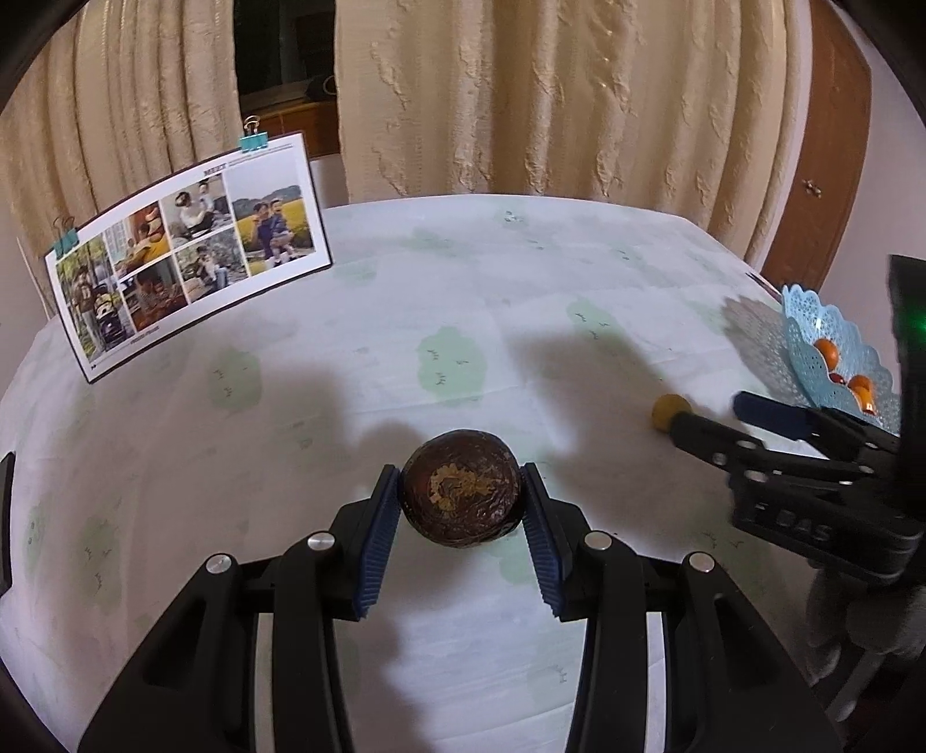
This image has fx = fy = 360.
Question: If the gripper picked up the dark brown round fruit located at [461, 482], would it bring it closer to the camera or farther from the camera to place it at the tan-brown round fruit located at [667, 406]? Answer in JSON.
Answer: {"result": "farther"}

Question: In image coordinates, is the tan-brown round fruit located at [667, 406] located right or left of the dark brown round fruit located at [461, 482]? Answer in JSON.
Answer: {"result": "right"}

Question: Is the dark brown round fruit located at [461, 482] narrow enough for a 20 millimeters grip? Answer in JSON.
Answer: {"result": false}

